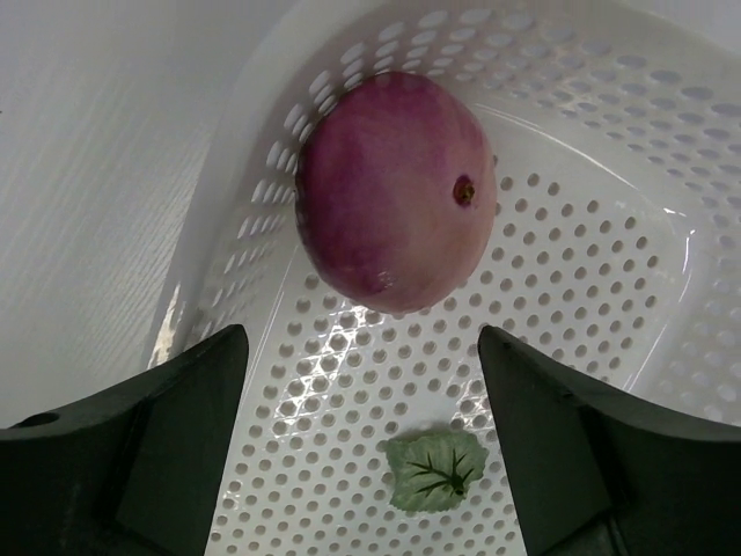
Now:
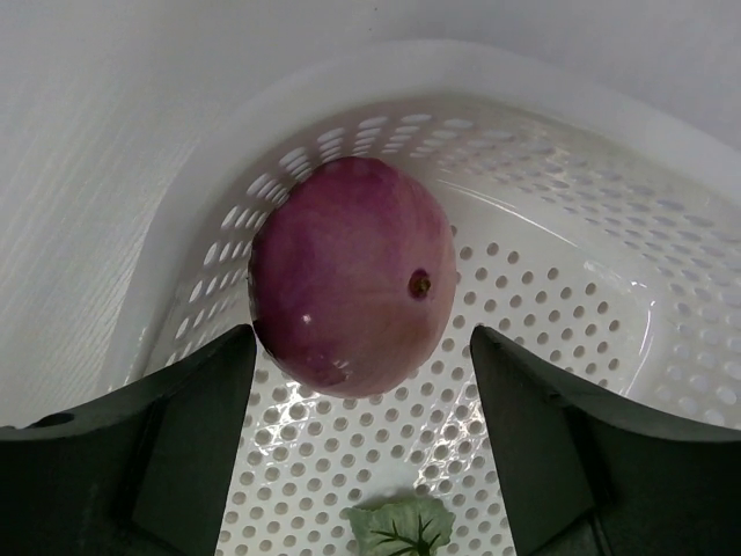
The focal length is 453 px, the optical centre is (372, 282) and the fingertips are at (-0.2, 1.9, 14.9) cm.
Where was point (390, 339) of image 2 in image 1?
[437, 244]
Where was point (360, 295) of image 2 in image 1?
[407, 198]
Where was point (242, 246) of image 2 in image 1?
[290, 160]
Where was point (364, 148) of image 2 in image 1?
[413, 65]
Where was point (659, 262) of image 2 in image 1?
[703, 191]
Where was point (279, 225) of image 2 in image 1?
[328, 131]
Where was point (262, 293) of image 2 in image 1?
[311, 201]
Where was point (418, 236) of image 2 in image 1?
[462, 143]
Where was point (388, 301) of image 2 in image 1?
[433, 205]
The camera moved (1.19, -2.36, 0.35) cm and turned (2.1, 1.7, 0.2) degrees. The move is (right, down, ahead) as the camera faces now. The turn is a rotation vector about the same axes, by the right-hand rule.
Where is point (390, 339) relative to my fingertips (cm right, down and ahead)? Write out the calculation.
Match in image 1: (437, 244)
Lens distortion: small
With the camera's turn undone = (437, 244) rotated by (-2.1, -1.7, -0.2) degrees = (423, 261)
Shift in y = 261 - 339 = -78 px
Pixels from centre = 261 - 282 = -21 px
Depth = (focal length * move down - pixels from centre * move ahead) / shift = (453 * (-2.36) - (-21) * 0.35) / (-78) = (-1069.08 - (-7.35)) / (-78) = -1061.73 / (-78) = 13.6 cm
Right of the camera = (x - centre x) * depth / focal length = (390 - 372) * 13.6 / 453 = 0.5 cm
Down from the camera = (y - centre y) * depth / focal length = (339 - 282) * 13.6 / 453 = 1.7 cm
From the fingertips = (right, down, depth) - fingertips = (0.5, 1.7, 13.6) - (-0.2, 1.9, 14.9) = (0.7, -0.2, -1.3) cm
Between the fingers? maybe
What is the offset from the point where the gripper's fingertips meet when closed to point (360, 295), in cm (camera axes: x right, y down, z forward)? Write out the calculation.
Match in image 1: (407, 198)
Lens distortion: small
With the camera's turn undone = (407, 198) rotated by (-2.1, -1.7, -0.2) degrees = (393, 215)
Shift in y = 215 - 295 = -80 px
Pixels from centre = 215 - 282 = -67 px
Depth = (focal length * move down - pixels from centre * move ahead) / shift = (453 * (-2.36) - (-67) * 0.35) / (-80) = (-1069.08 - (-23.45)) / (-80) = -1045.63 / (-80) = 13.1 cm
Right of the camera = (x - centre x) * depth / focal length = (360 - 372) * 13.1 / 453 = -0.3 cm
Down from the camera = (y - centre y) * depth / focal length = (295 - 282) * 13.1 / 453 = 0.4 cm
From the fingertips = (right, down, depth) - fingertips = (-0.3, 0.4, 13.1) - (-0.2, 1.9, 14.9) = (-0.1, -1.5, -1.8) cm
Between the fingers? no
